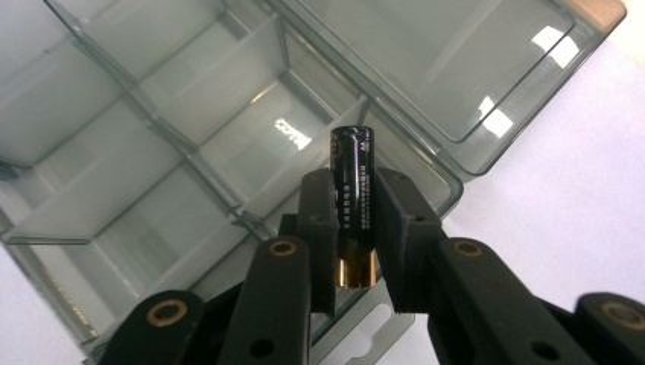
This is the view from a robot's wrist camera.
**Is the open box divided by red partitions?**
No, the partitions are clear.

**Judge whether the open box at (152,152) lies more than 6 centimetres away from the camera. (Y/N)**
Y

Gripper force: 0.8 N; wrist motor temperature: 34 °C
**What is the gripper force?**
The gripper force is 0.8 N.

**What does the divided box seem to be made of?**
Clear plastic.

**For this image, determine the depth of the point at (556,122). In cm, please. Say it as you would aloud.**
sixteen centimetres

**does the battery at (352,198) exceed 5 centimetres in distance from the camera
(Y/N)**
Y

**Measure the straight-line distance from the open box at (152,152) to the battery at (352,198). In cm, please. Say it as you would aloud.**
nine centimetres

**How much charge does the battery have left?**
Can't tell from the photo.

